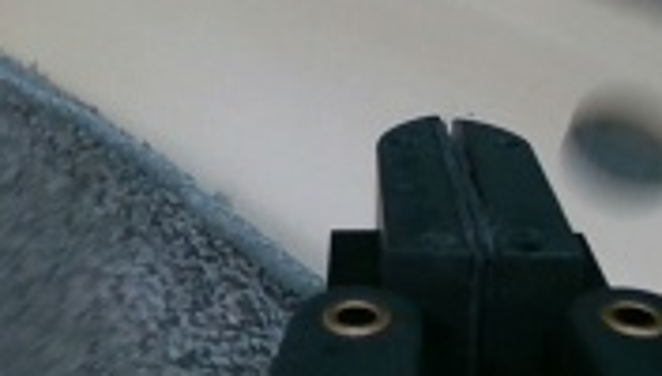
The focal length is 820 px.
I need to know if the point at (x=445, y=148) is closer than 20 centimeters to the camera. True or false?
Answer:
True
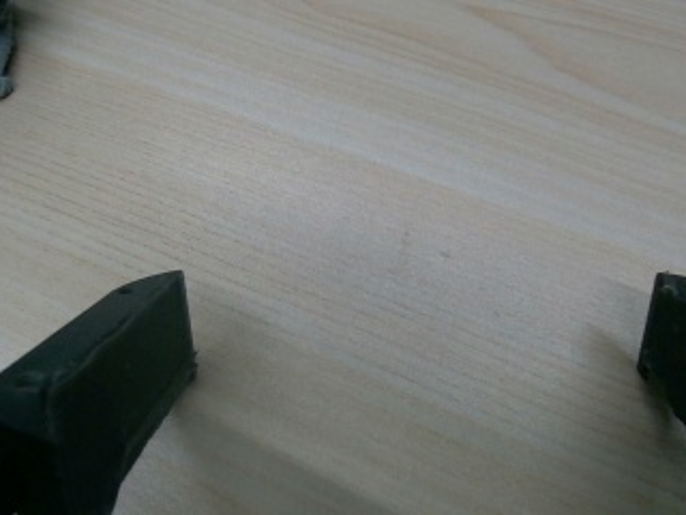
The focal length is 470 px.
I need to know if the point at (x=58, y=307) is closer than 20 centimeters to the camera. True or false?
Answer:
True
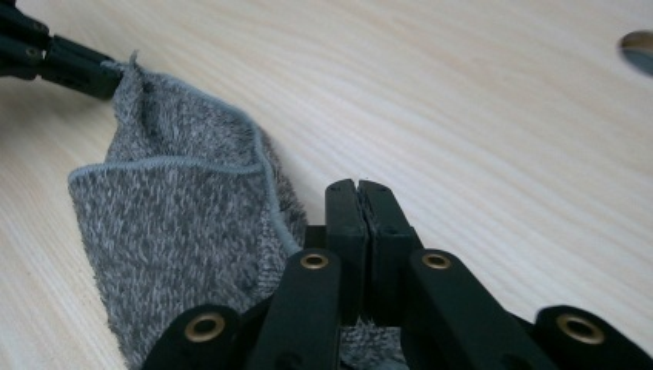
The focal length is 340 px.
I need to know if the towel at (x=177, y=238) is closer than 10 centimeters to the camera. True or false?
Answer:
False
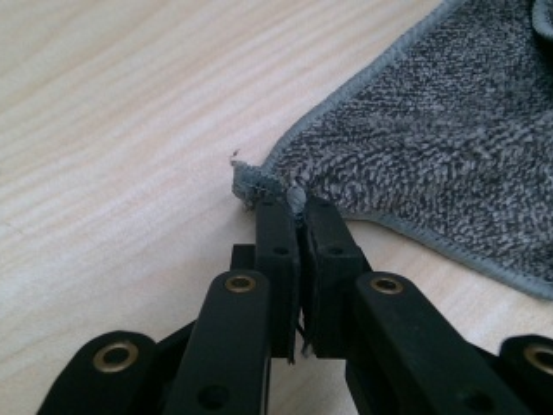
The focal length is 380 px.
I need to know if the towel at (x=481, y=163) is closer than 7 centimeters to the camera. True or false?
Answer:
False
